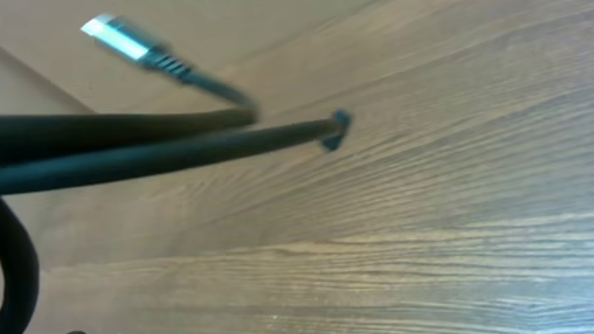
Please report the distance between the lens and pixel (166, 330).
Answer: 56.0 centimetres
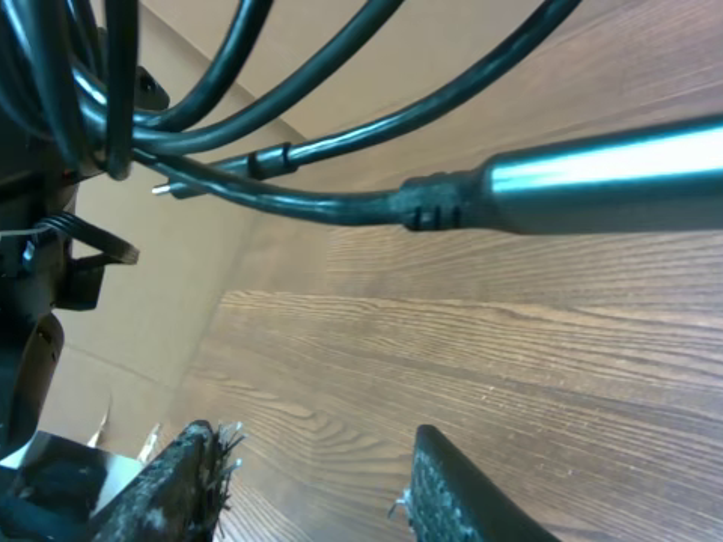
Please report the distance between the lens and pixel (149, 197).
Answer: 94.6 centimetres
